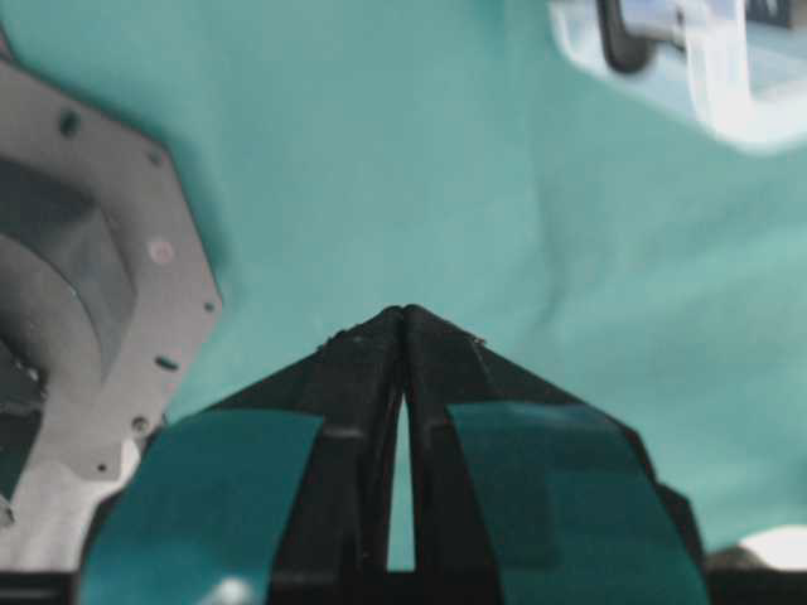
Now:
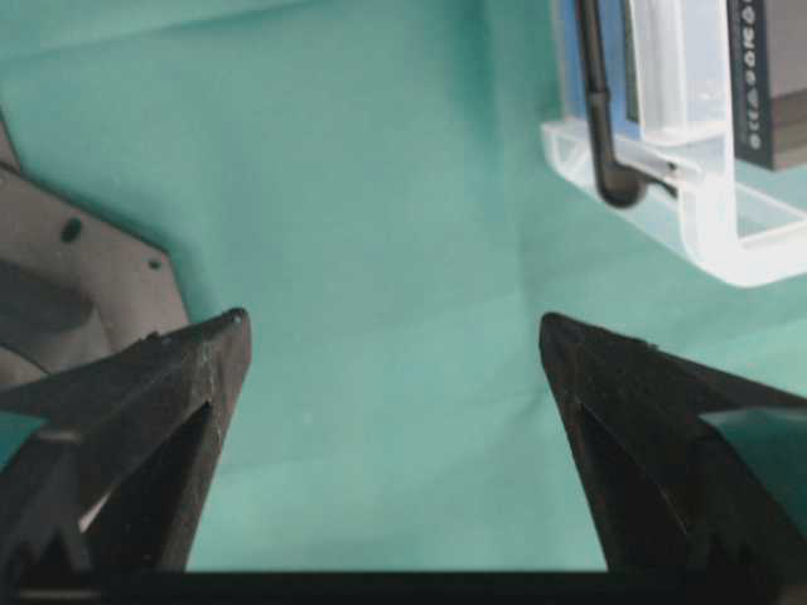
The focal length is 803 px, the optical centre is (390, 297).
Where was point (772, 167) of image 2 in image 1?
[789, 24]
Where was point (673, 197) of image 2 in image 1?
[683, 54]
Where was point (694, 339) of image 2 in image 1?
[715, 241]
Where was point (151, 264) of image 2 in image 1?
[152, 160]
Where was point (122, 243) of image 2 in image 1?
[119, 137]
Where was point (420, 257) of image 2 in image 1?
[426, 152]
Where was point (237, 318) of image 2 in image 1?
on the gripper
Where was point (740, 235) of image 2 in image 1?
[756, 96]
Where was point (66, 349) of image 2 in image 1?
[64, 244]
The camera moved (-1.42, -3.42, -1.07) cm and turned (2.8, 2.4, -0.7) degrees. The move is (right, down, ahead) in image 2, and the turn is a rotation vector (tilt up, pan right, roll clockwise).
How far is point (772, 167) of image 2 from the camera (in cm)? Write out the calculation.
Same point in image 1: (789, 24)
Lens distortion: small
Without the rotation = (789, 24) rotated by (-2.8, -2.4, 0.7) degrees = (745, 76)
Disparity in y = 76 - 167 = -91 px
Pixels from centre = 76 - 297 = -221 px
Depth = (focal length * move down - pixels from centre * move ahead) / disparity = (803 * (-3.42) - (-221) * (-1.07)) / (-91) = (-2746.26 - 236.47) / (-91) = -2982.73 / (-91) = 32.8 cm
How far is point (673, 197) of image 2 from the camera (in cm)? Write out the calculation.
Same point in image 1: (683, 54)
Lens distortion: small
Without the rotation = (683, 54) rotated by (-2.8, -2.4, 0.7) degrees = (644, 103)
Disparity in y = 103 - 197 = -94 px
Pixels from centre = 103 - 297 = -194 px
Depth = (focal length * move down - pixels from centre * move ahead) / disparity = (803 * (-3.42) - (-194) * (-1.07)) / (-94) = (-2746.26 - 207.58) / (-94) = -2953.84 / (-94) = 31.4 cm
